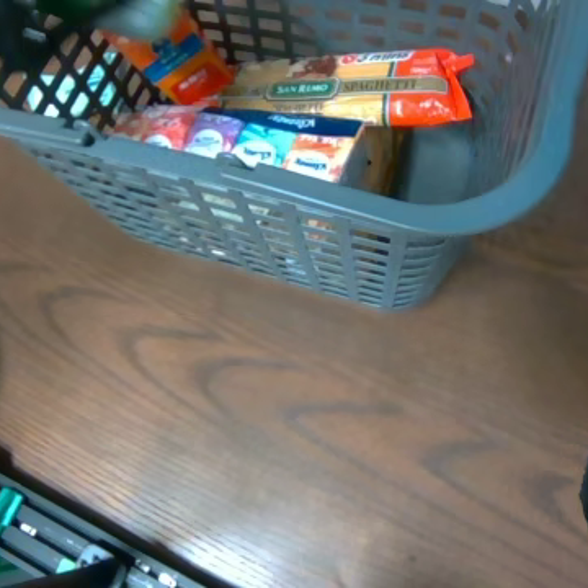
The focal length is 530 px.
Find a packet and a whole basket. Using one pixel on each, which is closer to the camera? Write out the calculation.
Packet: pixel (394, 89), depth ≈ 47.5 cm
Whole basket: pixel (361, 245), depth ≈ 34.3 cm
Compare the depths: 34.3 < 47.5
Closer: whole basket
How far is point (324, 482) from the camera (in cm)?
48.8
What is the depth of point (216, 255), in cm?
51.8
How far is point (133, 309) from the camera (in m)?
0.583
